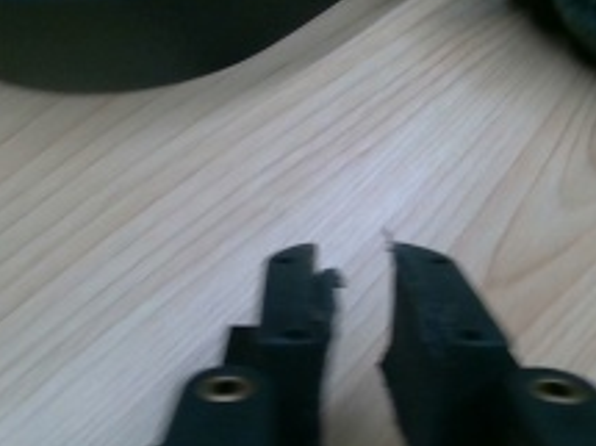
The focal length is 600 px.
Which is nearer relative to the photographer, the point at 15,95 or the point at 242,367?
the point at 242,367

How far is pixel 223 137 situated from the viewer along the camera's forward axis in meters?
0.164

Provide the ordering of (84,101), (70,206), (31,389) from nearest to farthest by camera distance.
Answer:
(31,389) < (70,206) < (84,101)

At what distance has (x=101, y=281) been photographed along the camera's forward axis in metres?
0.140

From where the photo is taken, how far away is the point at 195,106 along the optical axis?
17.1cm

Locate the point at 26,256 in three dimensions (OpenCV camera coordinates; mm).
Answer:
(-65, 8, 144)

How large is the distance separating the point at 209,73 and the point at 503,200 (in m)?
0.089

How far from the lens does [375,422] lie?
12.0cm

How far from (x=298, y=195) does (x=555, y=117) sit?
74 mm

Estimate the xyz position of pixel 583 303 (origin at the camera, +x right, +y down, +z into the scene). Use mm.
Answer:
(64, 18, 133)

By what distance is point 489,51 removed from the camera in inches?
7.07

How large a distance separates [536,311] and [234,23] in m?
0.109

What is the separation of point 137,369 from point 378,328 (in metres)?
0.053

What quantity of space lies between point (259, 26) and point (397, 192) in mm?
65

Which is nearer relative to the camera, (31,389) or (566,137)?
(31,389)

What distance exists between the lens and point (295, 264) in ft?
0.313

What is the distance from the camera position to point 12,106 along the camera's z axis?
0.172 m

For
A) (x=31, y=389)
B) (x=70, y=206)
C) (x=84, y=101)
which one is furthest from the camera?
(x=84, y=101)

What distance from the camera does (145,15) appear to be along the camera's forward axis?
15.7cm

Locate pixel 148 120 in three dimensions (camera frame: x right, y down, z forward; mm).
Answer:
(-41, -28, 168)

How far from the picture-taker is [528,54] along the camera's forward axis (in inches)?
7.04

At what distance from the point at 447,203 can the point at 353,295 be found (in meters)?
0.035

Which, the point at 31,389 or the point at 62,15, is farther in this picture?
the point at 62,15
